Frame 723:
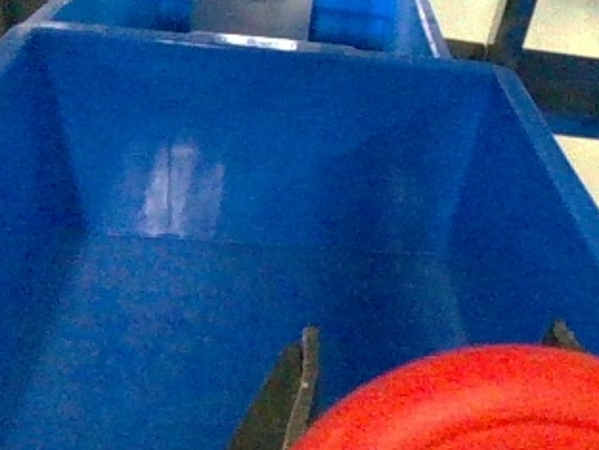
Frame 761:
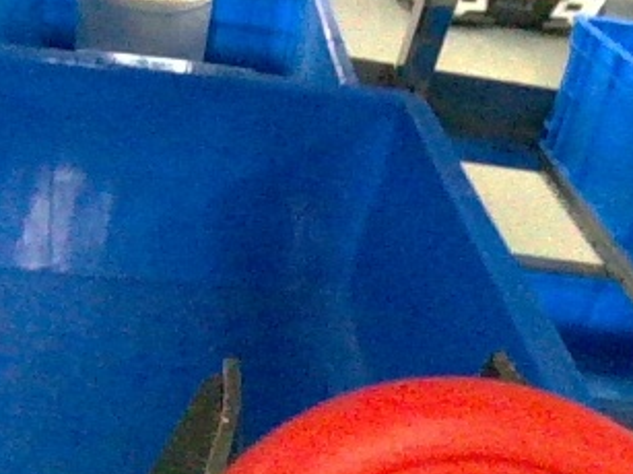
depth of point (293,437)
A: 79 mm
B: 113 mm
A
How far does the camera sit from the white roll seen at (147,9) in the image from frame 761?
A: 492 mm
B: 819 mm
B
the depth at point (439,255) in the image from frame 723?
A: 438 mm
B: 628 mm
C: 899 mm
B
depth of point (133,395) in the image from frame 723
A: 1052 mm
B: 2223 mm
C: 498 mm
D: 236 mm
C
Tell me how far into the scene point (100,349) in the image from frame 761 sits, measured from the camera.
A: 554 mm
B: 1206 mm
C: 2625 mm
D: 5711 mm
A
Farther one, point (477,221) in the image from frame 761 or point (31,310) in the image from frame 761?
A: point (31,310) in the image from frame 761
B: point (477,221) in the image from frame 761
A
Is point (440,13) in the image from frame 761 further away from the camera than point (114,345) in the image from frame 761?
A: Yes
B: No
A
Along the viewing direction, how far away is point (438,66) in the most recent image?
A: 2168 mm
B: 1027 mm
B
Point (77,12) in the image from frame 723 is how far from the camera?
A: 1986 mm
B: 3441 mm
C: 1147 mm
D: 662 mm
D
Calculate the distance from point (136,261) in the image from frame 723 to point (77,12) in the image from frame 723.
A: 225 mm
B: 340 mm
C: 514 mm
A
